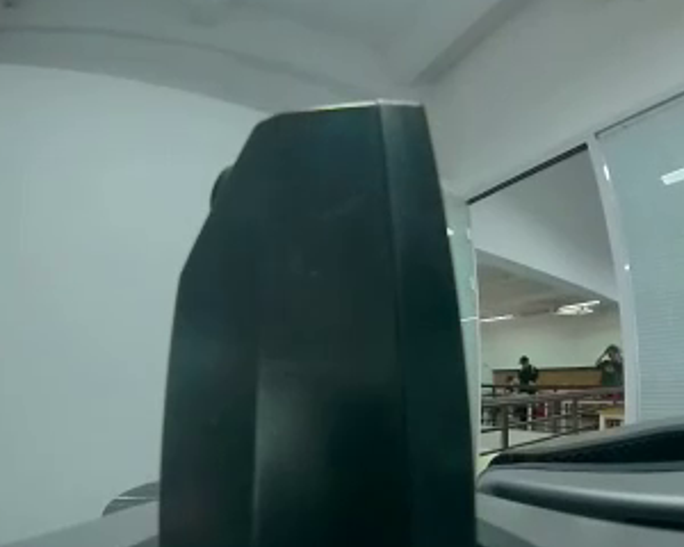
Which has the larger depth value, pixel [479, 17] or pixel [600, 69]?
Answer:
Pixel [479, 17].
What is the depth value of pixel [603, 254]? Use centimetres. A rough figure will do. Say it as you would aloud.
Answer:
Three hundred seventy-five centimetres.
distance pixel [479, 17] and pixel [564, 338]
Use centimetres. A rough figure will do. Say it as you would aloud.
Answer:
Three hundred seventy-seven centimetres.
